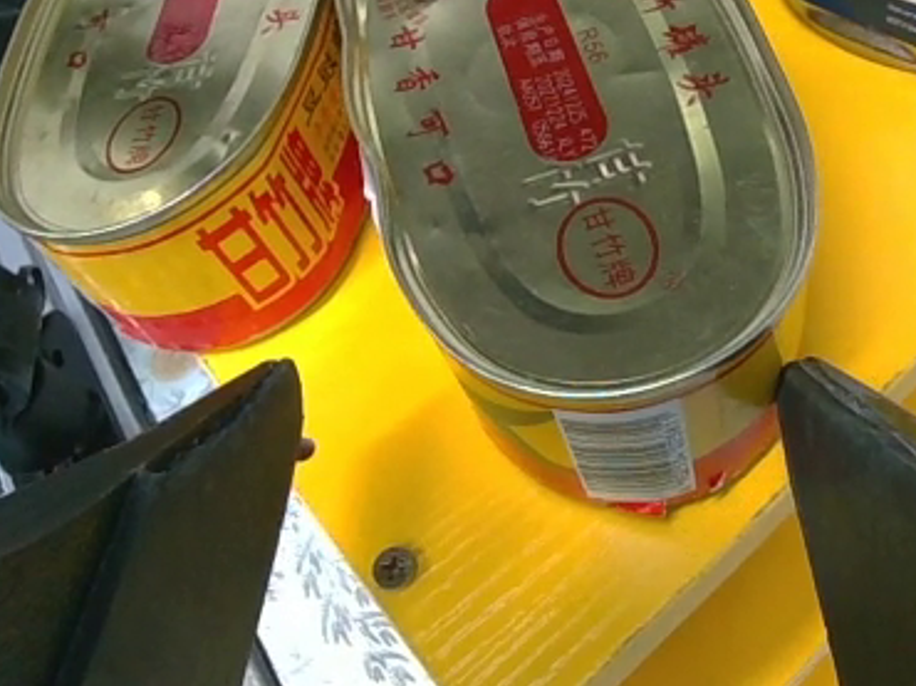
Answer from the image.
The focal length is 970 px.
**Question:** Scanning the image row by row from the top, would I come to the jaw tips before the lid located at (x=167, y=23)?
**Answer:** No.

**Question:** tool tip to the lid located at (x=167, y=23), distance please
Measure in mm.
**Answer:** I'd put it at 111 millimetres.

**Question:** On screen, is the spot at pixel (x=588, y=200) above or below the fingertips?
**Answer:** The spot at pixel (x=588, y=200) appears above the fingertips in the picture.

